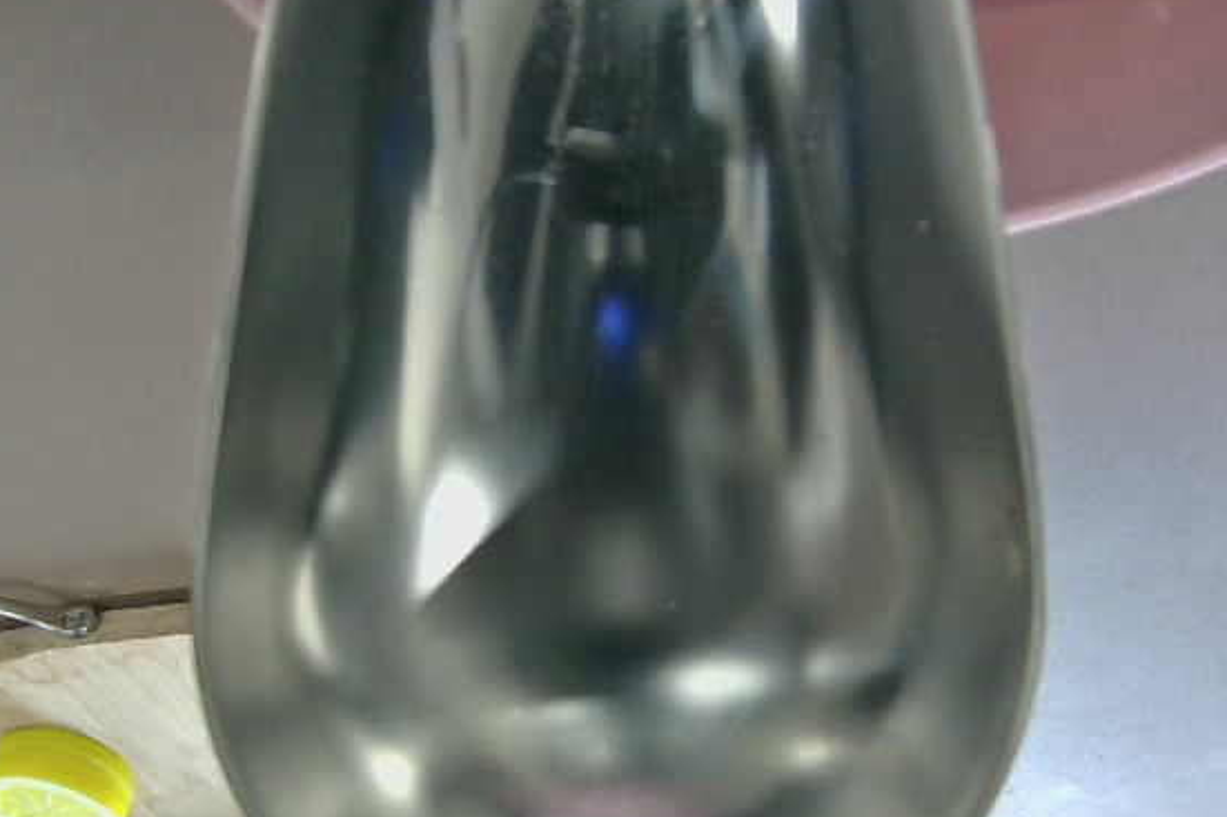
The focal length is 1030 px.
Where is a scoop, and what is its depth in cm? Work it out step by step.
Pixel: (700, 651)
Edges: (212, 505), (1034, 505)
Size in the image = 1034 - 212 = 822 px
Real size ~ 10.7 cm
Depth = focal length * real size / size in the image = 1030 * 10.7 / 822 = 13.4 cm
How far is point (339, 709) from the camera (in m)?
0.129
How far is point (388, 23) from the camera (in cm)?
13.0
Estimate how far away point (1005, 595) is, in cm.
12.8
